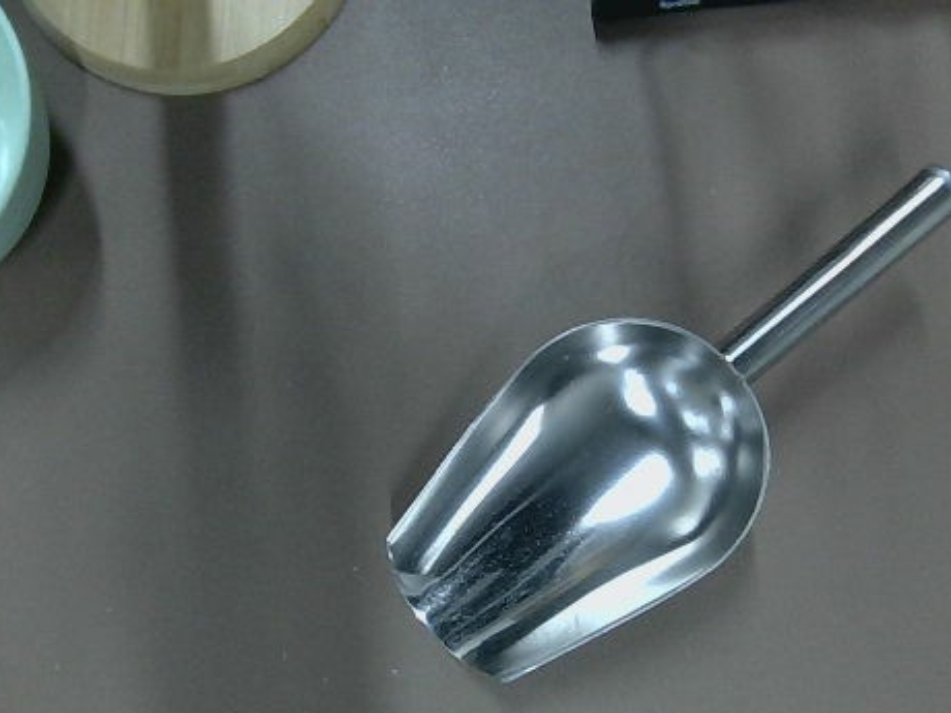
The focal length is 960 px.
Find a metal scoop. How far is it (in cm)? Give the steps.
Position in the image: (604, 484)
Edge pixels: (639, 318), (753, 515)
Span in pixels = sqrt((753 - 639)^2 + (515 - 318)^2) = 228 px
Physical span: about 7.8 cm
Distance from the camera = focal length * physical span / span in pixels = 960 * 7.8 / 228 = 32.8 cm
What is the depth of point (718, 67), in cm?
37.4
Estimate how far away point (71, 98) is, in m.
0.385
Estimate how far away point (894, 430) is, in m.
0.364
